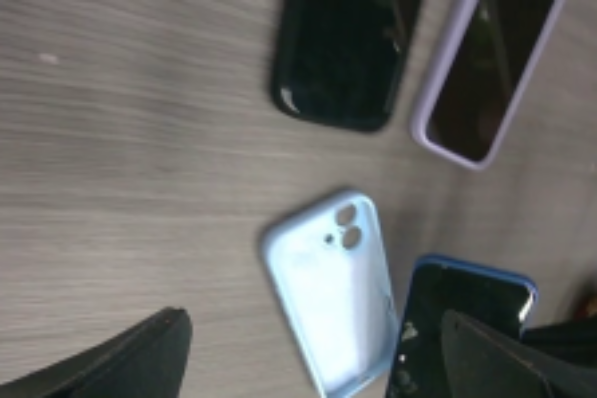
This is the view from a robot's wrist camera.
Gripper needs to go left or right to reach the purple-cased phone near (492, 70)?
right
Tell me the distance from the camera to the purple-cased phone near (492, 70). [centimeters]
approximately 27.6 cm
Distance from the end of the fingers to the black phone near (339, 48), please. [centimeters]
approximately 14.4 cm
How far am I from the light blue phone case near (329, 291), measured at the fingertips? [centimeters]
approximately 14.2 cm
